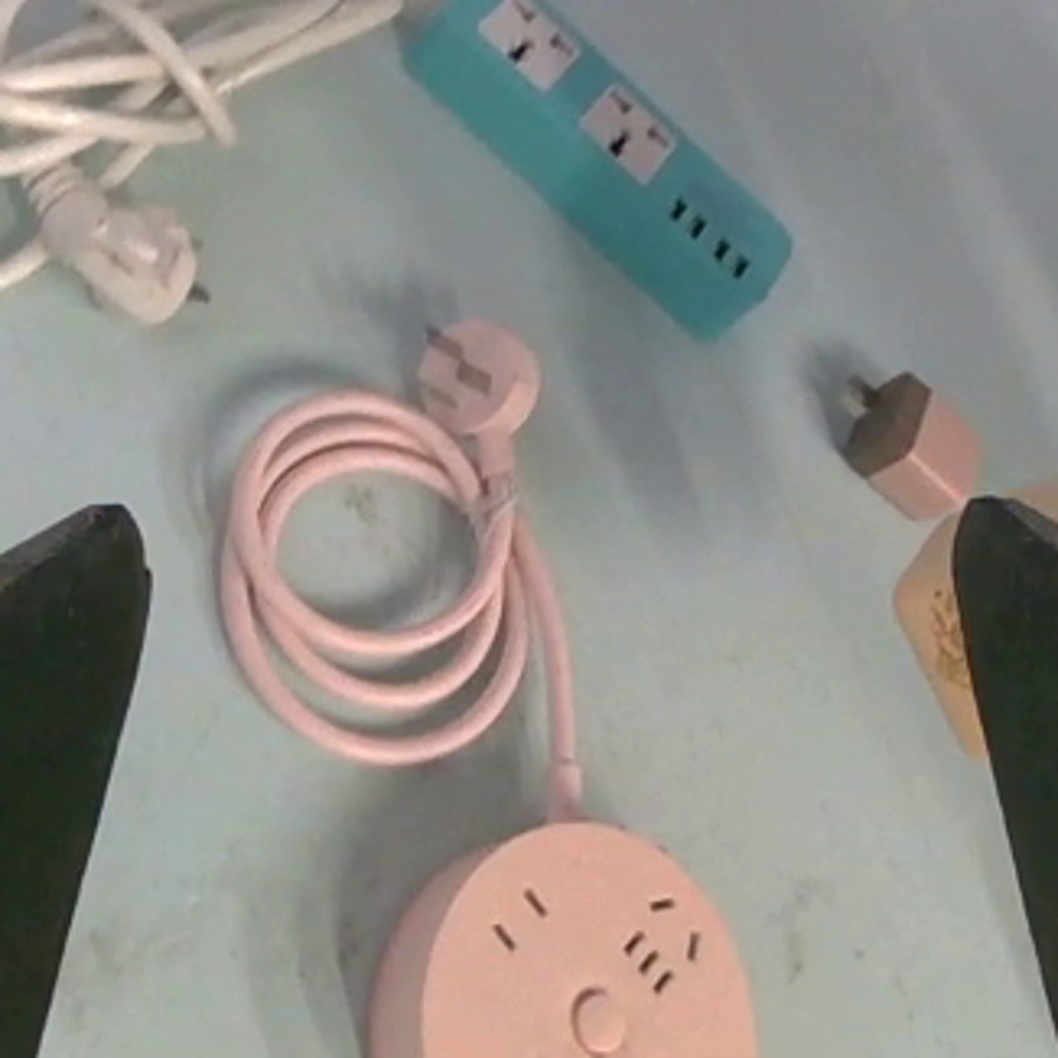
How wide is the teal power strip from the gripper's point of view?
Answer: 5 cm
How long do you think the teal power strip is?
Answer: 15 cm
